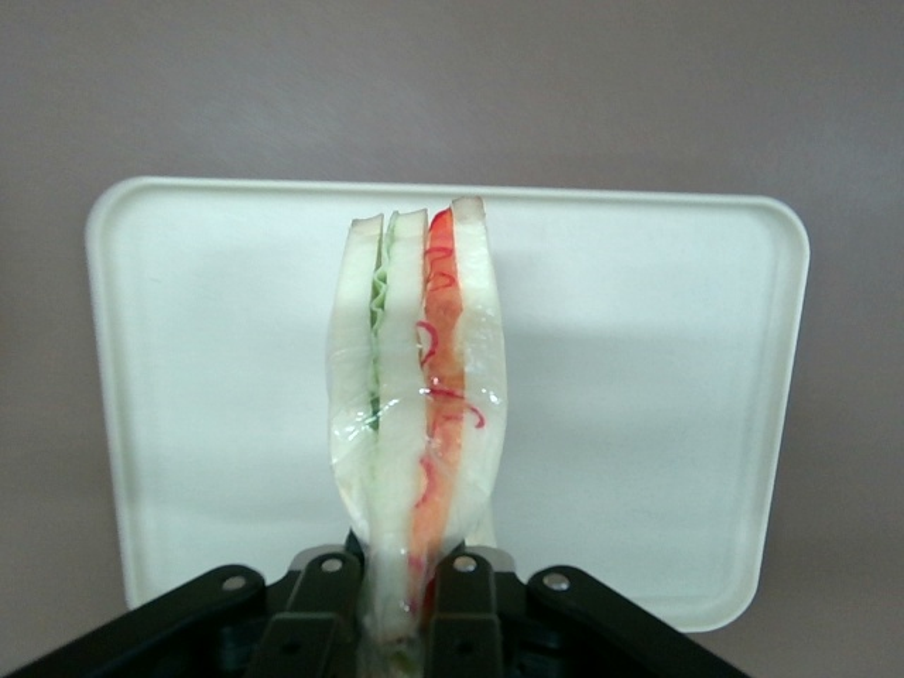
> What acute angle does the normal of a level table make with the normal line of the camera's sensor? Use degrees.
11
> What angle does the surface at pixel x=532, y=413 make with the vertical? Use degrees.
89
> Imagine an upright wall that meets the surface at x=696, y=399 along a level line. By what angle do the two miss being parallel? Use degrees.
90
